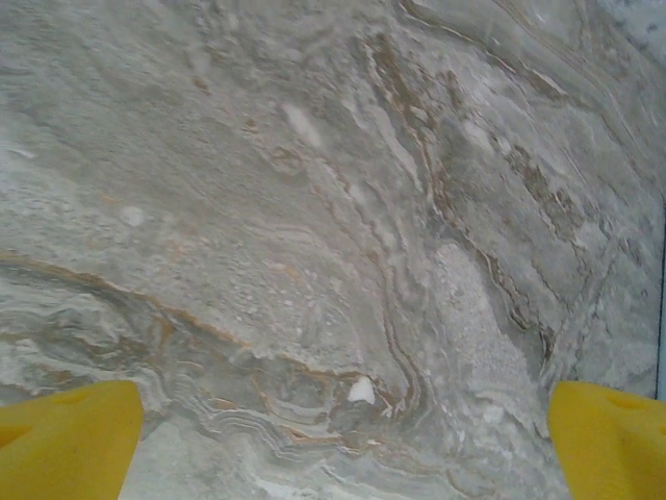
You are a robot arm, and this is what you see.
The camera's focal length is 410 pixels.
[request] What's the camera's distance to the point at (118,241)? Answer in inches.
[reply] 8
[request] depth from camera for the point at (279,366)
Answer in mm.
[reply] 248
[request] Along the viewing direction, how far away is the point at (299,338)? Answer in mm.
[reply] 255
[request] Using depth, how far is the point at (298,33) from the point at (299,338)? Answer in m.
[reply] 0.19
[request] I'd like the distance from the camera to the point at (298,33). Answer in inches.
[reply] 10
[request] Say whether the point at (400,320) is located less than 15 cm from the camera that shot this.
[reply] no
